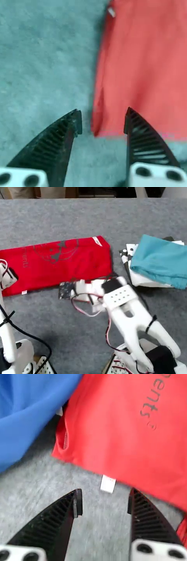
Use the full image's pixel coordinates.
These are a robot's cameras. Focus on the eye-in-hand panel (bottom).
Depth estimate for the red shirt seen at (x=131, y=432), please.
A. 7.3 in
B. 4.7 in
-> A.
Please report the distance between the lens and the small white tag seen at (x=107, y=483).
A. 38.1 in
B. 17.7 in
C. 8.2 in
D. 3.8 in
-> C.
What's the camera's distance to the spot at pixel (x=102, y=441)?
A. 7.3 in
B. 4.5 in
C. 11.6 in
-> A.
